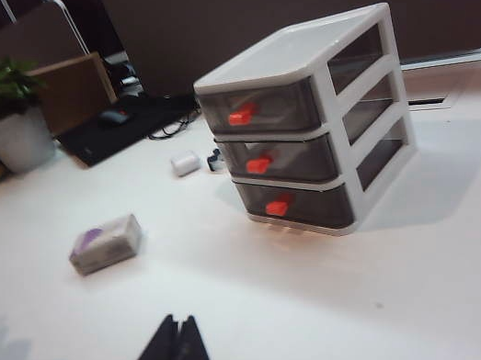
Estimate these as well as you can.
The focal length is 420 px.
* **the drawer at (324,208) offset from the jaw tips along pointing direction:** 0.239 metres.
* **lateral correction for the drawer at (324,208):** Right.
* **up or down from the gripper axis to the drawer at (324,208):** Down.
